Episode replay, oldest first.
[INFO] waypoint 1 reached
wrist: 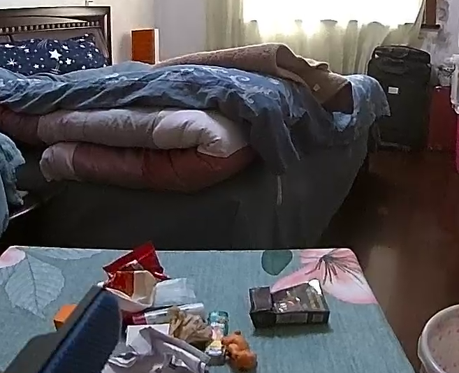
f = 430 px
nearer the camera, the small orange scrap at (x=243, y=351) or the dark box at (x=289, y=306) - The small orange scrap.
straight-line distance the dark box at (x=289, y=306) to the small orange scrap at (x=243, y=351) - 9 cm.
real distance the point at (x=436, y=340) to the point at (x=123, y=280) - 48 cm.
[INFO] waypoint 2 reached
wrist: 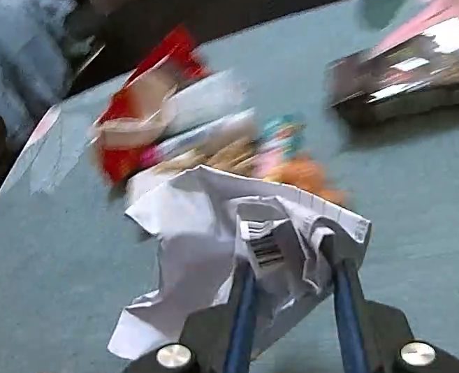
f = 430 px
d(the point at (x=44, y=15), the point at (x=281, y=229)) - 86 cm.
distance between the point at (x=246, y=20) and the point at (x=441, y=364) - 68 cm.
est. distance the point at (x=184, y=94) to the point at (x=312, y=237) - 21 cm.
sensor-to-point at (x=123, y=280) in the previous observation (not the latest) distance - 50 cm.
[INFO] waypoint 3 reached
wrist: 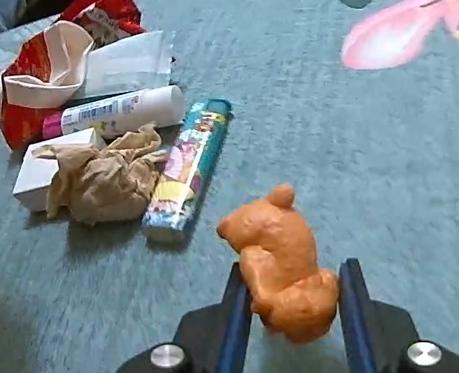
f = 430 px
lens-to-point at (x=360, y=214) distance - 17 cm.
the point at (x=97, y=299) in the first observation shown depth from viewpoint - 11 cm.
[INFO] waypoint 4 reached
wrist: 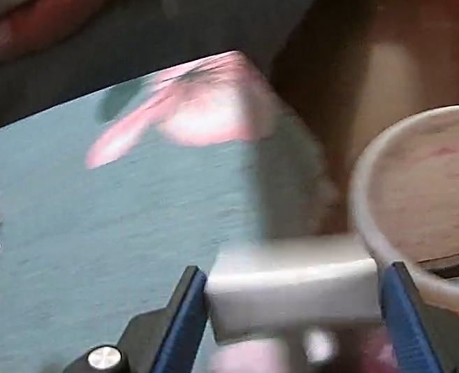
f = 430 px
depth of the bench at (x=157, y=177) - 30 cm.
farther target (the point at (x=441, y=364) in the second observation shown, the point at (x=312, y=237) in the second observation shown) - The point at (x=312, y=237) in the second observation shown.
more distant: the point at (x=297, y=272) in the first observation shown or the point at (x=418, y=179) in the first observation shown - The point at (x=418, y=179) in the first observation shown.
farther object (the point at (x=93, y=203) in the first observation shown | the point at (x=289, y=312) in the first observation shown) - The point at (x=93, y=203) in the first observation shown.
